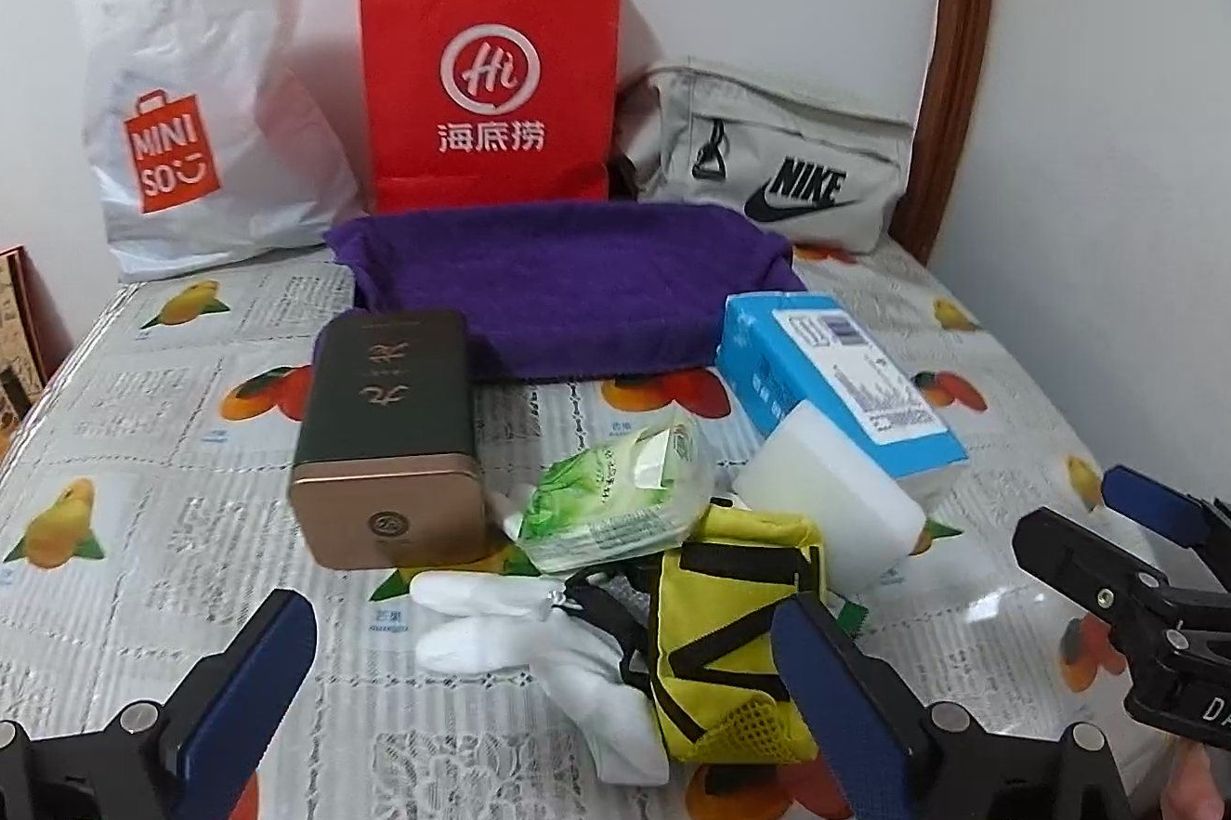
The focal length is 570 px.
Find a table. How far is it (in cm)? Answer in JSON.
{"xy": [87, 627], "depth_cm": 20.4}
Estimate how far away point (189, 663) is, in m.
0.202
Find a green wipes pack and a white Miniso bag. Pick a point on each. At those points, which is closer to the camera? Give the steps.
Green wipes pack: at (612, 501), depth ≈ 20.9 cm
White Miniso bag: at (200, 116), depth ≈ 33.3 cm
Depths: 20.9 < 33.3
Answer: green wipes pack
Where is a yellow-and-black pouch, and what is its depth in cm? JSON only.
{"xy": [728, 655], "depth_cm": 19.8}
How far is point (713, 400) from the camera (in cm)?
35.1
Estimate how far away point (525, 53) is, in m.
0.412
